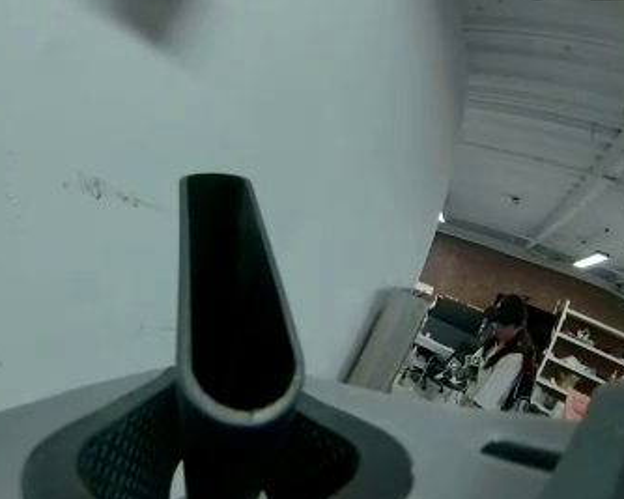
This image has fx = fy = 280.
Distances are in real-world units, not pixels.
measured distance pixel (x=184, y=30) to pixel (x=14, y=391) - 0.415 m
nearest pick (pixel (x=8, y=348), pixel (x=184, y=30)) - pixel (x=8, y=348)
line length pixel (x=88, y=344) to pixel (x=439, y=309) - 3.826 m
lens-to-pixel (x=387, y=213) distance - 0.910 m
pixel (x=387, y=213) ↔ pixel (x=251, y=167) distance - 0.636 m
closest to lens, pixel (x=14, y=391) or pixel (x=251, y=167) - pixel (x=14, y=391)
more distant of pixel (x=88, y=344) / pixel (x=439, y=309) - pixel (x=439, y=309)
